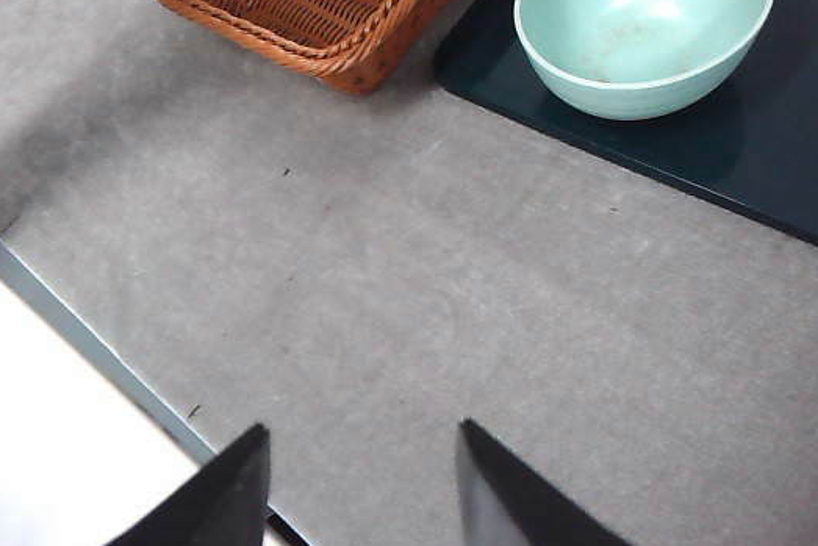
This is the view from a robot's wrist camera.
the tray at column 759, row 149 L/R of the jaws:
right
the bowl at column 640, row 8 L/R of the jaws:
right
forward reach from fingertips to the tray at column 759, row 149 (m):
0.25
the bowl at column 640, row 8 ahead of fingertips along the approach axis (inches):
13
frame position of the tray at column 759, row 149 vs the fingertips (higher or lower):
higher
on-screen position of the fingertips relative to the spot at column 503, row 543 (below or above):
above
